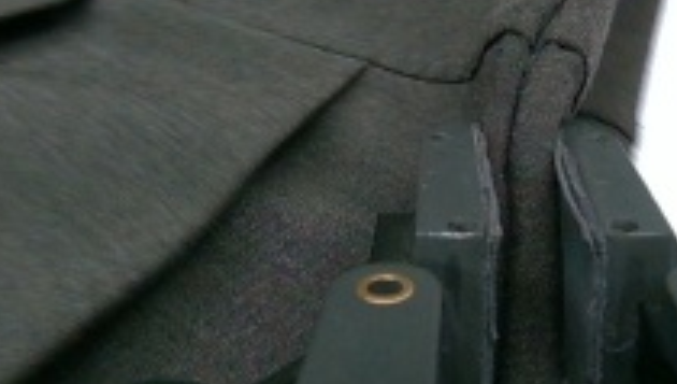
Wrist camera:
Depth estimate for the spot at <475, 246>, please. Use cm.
It's 7.6 centimetres away.
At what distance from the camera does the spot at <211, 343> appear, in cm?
The camera is 11.6 centimetres from the spot at <211, 343>.
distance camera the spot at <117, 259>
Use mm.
About 124 millimetres.
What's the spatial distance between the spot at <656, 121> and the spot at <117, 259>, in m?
Close to 0.115 metres.
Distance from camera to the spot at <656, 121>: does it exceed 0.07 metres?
Yes.
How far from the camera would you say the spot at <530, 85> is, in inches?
The spot at <530, 85> sits about 4.2 inches away.
